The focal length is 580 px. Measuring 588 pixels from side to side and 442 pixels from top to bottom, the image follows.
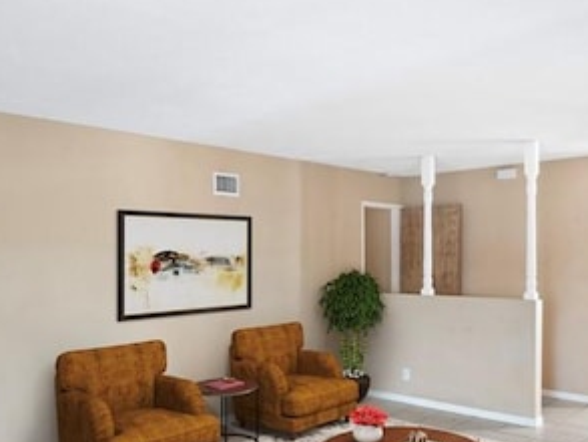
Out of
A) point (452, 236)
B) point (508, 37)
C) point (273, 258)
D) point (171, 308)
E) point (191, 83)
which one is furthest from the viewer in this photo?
point (452, 236)

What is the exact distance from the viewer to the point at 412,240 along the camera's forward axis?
25.2 feet

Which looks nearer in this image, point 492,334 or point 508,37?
point 508,37

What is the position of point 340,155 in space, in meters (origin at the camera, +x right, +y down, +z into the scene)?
(0.46, -0.65, 6.07)

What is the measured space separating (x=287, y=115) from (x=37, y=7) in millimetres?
2150

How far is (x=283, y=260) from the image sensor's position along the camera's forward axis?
239 inches

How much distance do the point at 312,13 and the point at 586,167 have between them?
4.87 m

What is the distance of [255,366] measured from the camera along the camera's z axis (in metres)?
5.12

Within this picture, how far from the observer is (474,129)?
492cm

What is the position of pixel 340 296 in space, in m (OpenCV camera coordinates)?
(0.48, 0.83, 6.22)

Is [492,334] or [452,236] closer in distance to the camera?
[492,334]

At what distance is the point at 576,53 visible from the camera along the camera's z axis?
10.2 ft

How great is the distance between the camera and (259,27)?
8.71ft

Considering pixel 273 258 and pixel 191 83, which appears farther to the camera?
pixel 273 258

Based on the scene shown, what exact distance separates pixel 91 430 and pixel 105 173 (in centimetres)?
201

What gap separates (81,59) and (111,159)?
170 centimetres

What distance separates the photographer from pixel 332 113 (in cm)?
425

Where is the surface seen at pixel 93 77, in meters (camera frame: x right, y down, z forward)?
(-1.16, -0.81, 3.33)

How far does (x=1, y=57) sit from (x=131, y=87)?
2.52 feet

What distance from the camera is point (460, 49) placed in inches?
118

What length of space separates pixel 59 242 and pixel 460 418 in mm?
4086

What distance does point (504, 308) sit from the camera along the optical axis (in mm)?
5678

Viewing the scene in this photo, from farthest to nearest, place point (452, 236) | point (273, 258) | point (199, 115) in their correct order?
point (452, 236) > point (273, 258) > point (199, 115)
